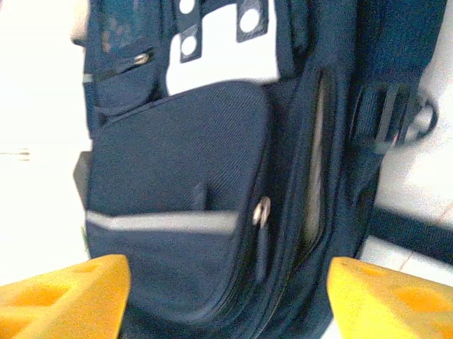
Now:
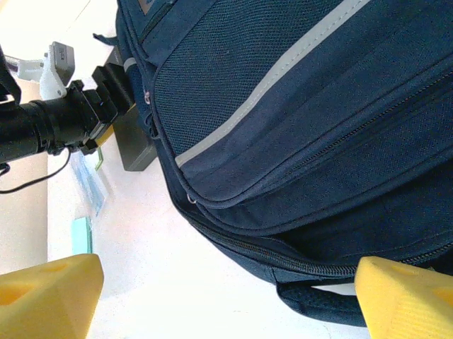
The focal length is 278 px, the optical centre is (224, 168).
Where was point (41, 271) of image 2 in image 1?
on the gripper
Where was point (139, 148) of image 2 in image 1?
hidden
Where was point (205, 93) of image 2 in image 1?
hidden
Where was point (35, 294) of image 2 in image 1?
on the gripper
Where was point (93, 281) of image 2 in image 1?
on the gripper
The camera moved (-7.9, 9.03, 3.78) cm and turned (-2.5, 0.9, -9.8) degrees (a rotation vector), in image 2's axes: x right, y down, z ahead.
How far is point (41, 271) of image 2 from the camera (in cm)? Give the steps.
Match in image 1: it moves with the camera, so can't triangulate
Estimated depth ~ 7.6 cm
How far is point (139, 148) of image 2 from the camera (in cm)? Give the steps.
Match in image 1: hidden, so can't triangulate
Estimated depth ~ 36.9 cm
